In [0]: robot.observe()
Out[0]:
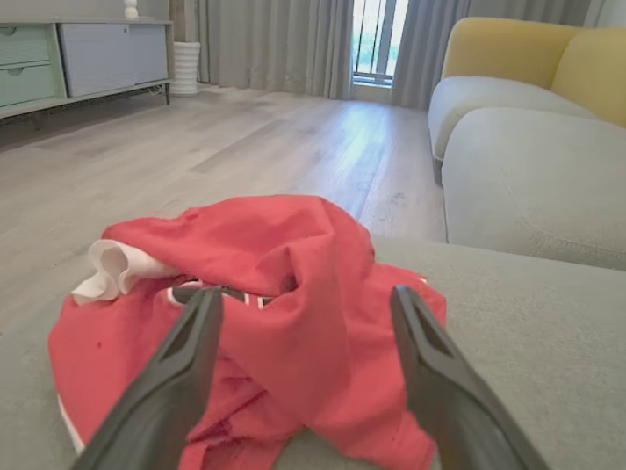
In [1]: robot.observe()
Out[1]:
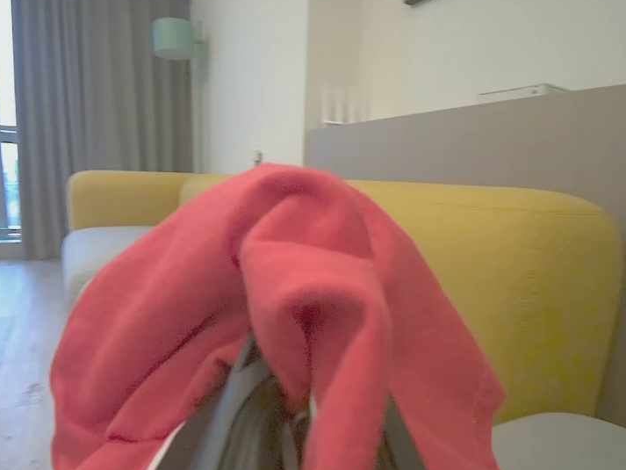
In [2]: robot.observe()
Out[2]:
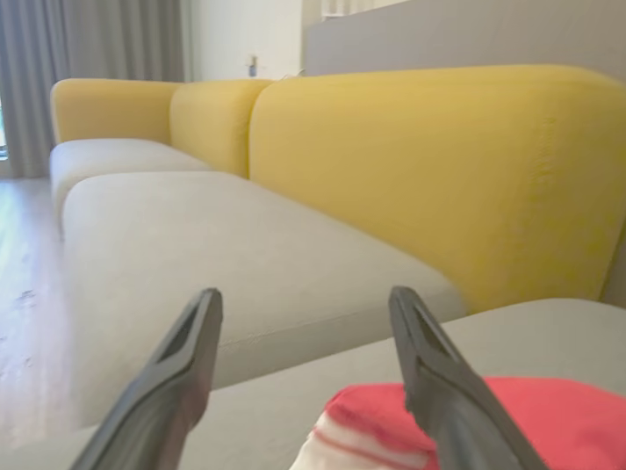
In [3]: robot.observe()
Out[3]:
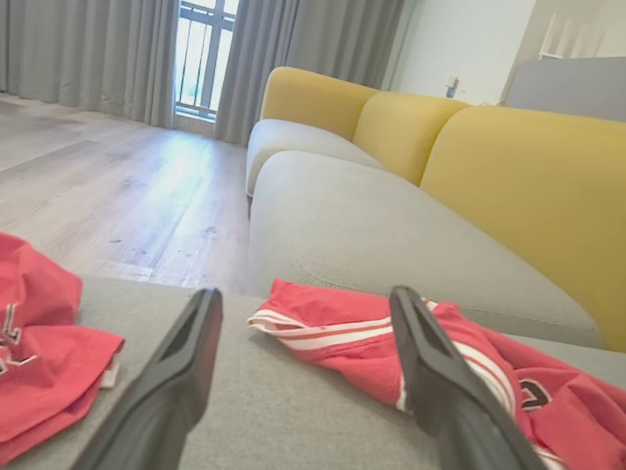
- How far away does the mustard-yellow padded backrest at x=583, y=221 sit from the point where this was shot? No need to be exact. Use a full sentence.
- The camera sees the mustard-yellow padded backrest at x=583, y=221 at a depth of 0.9 metres.
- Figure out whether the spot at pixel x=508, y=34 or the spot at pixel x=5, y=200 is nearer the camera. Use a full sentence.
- Of the spot at pixel x=5, y=200 and the spot at pixel x=508, y=34, nearest the camera position is the spot at pixel x=5, y=200.
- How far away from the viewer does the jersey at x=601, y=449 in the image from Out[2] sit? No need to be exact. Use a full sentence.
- Relative to the camera, the jersey at x=601, y=449 in the image from Out[2] sits at a depth of 0.2 metres.
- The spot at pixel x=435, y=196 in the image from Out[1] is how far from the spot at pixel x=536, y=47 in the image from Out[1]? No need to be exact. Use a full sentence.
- The distance of the spot at pixel x=536, y=47 in the image from Out[1] from the spot at pixel x=435, y=196 in the image from Out[1] is about 0.7 metres.
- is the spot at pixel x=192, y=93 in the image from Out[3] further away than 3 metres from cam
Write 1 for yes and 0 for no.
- 1
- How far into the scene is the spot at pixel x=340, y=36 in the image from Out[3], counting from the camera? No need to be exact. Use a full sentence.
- From where the picture was taken, the spot at pixel x=340, y=36 in the image from Out[3] is about 3.5 metres away.
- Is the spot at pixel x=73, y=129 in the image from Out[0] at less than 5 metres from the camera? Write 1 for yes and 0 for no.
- 1
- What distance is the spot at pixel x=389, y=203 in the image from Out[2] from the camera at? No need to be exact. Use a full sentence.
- The distance between the camera and the spot at pixel x=389, y=203 in the image from Out[2] comes out to 0.9 metres.
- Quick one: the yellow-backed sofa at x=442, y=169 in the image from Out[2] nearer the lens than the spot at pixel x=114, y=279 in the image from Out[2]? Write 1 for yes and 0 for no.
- 0
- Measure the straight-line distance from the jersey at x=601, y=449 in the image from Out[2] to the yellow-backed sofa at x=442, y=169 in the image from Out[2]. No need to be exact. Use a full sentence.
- From the jersey at x=601, y=449 in the image from Out[2] to the yellow-backed sofa at x=442, y=169 in the image from Out[2] it is 0.6 metres.
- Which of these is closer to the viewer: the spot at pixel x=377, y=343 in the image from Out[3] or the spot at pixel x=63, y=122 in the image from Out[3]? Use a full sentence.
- Between the spot at pixel x=377, y=343 in the image from Out[3] and the spot at pixel x=63, y=122 in the image from Out[3], the lens is nearest to the spot at pixel x=377, y=343 in the image from Out[3].
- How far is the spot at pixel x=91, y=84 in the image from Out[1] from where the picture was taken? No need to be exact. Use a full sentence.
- The spot at pixel x=91, y=84 in the image from Out[1] appears at a camera distance of 3.1 metres.
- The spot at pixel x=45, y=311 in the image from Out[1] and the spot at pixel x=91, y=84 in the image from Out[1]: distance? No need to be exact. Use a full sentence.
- distance from the spot at pixel x=45, y=311 in the image from Out[1] to the spot at pixel x=91, y=84 in the image from Out[1] is roughly 1.9 metres
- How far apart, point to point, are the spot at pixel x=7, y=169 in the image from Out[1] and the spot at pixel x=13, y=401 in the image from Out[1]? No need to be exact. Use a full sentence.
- Taking depth into account, the spot at pixel x=7, y=169 in the image from Out[1] and the spot at pixel x=13, y=401 in the image from Out[1] are 2.5 metres apart.
